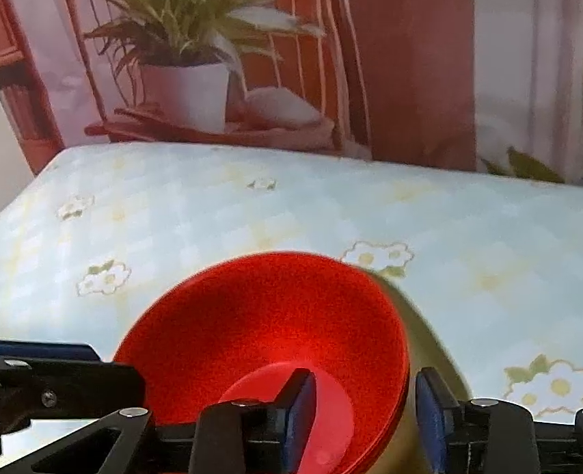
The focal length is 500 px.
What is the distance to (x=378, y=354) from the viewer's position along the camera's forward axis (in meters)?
0.157

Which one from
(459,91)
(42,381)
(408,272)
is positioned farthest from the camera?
(459,91)

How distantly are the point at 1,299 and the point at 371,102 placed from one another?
39.2 centimetres

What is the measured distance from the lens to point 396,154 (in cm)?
51.8

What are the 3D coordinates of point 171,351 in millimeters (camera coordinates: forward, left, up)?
(184, 46, -42)

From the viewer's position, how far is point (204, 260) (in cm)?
36.9

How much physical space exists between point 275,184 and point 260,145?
168 millimetres

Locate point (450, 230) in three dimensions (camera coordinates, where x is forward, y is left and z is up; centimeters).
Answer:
(34.0, -10.9, 0.5)

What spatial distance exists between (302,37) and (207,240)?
0.749ft

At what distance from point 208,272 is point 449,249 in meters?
0.187

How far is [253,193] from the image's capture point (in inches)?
16.81

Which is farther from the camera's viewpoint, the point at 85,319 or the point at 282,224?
the point at 282,224

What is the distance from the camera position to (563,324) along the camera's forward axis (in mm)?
254

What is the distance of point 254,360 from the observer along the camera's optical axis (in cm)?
19.4

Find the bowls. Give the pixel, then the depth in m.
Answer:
(266,329), 0.195 m

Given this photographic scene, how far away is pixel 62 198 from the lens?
504 millimetres

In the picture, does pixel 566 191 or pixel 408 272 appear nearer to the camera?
pixel 408 272

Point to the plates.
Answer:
(424,349)

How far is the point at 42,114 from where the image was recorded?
79.7cm
